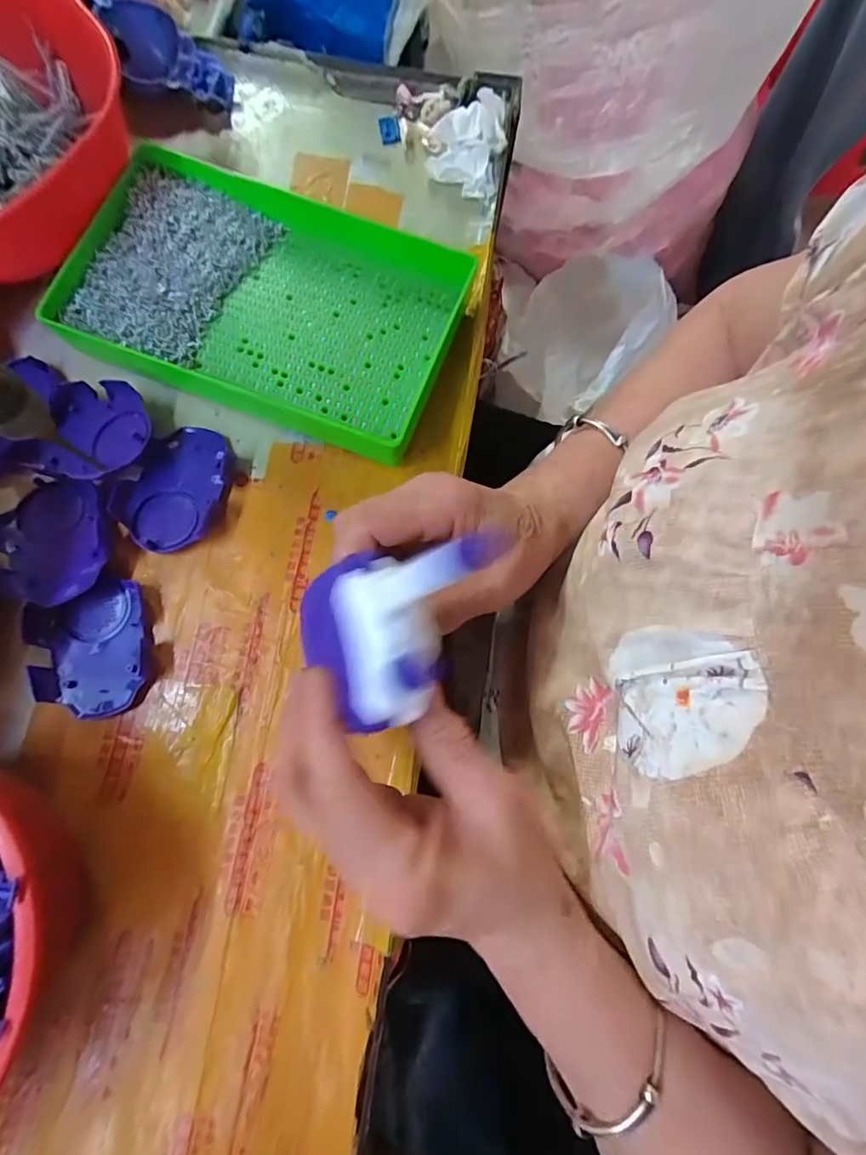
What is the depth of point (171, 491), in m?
0.30
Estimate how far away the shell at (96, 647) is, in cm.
28.8
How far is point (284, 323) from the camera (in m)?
0.30
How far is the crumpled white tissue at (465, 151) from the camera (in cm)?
35.9
